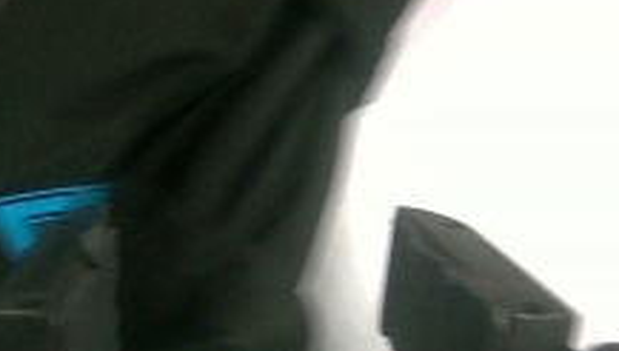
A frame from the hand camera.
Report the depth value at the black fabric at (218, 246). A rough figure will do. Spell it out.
Twelve centimetres.
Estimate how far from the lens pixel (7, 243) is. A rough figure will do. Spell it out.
Eleven centimetres.
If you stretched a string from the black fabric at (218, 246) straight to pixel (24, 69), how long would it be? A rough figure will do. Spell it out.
Six centimetres.
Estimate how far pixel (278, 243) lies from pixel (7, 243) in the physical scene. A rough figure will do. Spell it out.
Five centimetres.
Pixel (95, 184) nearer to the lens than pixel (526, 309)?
No.
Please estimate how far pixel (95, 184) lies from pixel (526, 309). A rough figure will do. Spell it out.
Eight centimetres.
